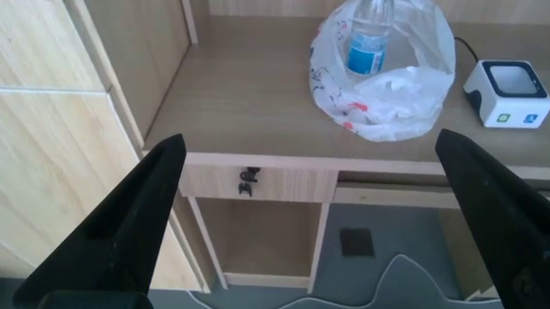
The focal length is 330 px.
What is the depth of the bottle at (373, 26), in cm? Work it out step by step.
Real size ≈ 5.8 cm
Edges: (353, 22), (389, 29)
Size in pixels = √((389 − 353)² + (29 − 22)²) = 37 px
Distance from the camera = focal length × real size / size in pixels = 330 × 5.8 / 37 = 51.7 cm
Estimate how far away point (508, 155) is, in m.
0.521
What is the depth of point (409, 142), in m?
0.526
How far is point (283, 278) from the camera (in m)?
0.949
